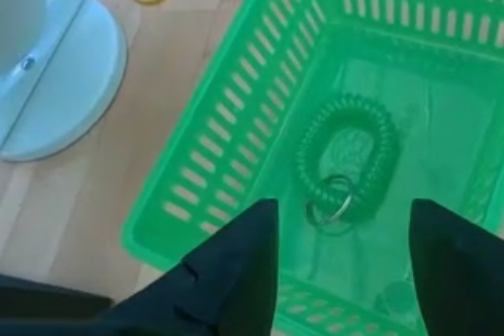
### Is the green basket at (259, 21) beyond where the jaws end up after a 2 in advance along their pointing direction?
Yes

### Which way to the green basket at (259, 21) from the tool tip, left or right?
Easy: left.

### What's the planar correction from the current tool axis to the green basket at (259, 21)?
It's 1.0 in to the left and 1.1 in up in the gripper's frame.

